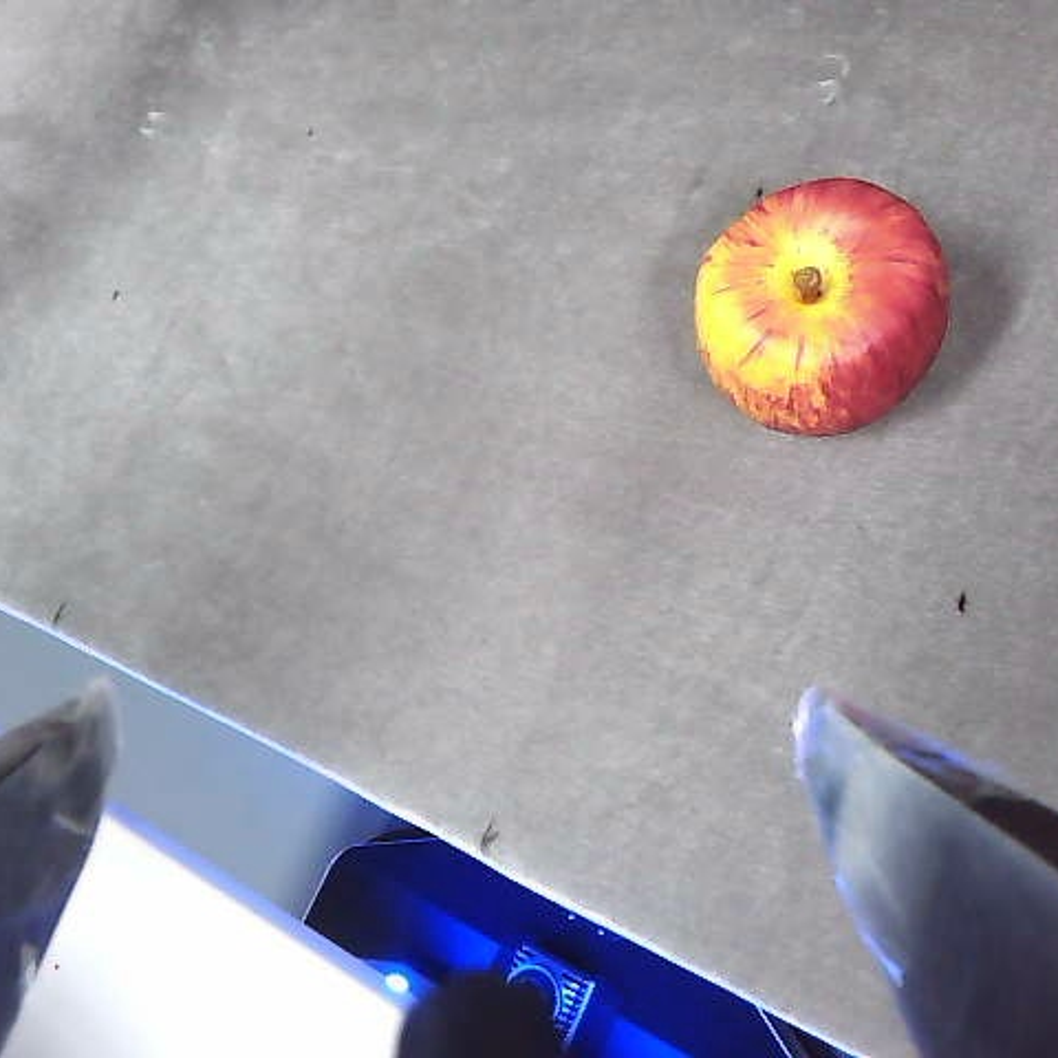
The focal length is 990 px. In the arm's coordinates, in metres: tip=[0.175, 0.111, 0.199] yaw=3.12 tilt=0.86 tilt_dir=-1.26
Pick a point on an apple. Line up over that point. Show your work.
Apple: at (823, 292)
Spot straight below the gripper: (687, 862)
Gap right in the picture ≈ 0.060 m
Gap up in the picture ≈ 0.144 m
Picture right, in the arm's axes = (cos(yaw), sin(yaw)) = (cos(3.12), sin(3.12)) = (-1.000, 0.022)
Picture up, in the arm's axes = (-sin(yaw), cos(yaw)) = (-0.022, -1.000)
Move = gap right × picture right + gap up × picture up = 0.060 × (-1.000, 0.022) + 0.144 × (-0.022, -1.000) = (-0.063, -0.143) m
Target = tip + move = (0.175, 0.111) + (-0.063, -0.143) = (0.112, -0.032) m
Length of the move = √((-0.063)² + (-0.143)²) = 0.156 m
Lined up already (within 0.02 m)? 0.156 ≥ 0.02, so no
